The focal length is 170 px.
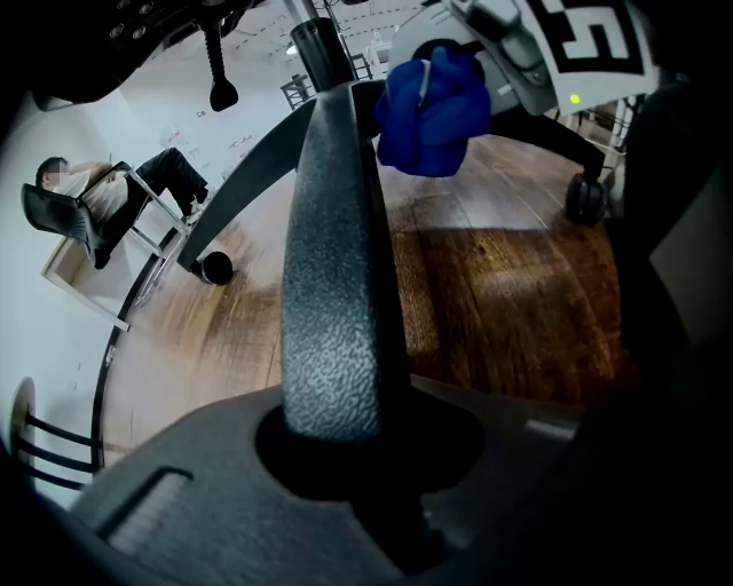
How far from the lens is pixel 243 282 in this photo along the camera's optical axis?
0.254m

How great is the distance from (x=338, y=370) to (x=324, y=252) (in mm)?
60

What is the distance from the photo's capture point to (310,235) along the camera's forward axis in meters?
0.094

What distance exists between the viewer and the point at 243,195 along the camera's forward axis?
0.724 ft

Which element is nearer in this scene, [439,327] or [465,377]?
[465,377]

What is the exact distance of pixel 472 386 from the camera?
0.342 feet

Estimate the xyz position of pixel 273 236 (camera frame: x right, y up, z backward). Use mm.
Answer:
(-174, 100, -302)

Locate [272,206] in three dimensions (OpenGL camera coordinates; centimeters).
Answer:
(-24.3, 21.6, -40.0)

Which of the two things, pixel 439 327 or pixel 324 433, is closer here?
pixel 324 433

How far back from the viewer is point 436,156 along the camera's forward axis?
0.104 metres

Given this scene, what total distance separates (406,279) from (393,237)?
6.6 centimetres

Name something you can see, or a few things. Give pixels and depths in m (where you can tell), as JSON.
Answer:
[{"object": "seated person", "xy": [86, 189]}, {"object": "black castor", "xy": [215, 267], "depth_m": 0.258}, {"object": "textured dark-grey plastic chair leg", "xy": [333, 286], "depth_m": 0.085}]

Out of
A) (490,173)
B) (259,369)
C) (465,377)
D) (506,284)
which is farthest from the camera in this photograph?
(490,173)

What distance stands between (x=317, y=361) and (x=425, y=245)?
163 millimetres

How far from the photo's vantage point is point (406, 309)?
152mm

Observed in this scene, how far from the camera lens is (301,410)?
7.2cm

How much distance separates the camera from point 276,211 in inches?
14.53

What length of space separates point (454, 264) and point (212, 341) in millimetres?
338
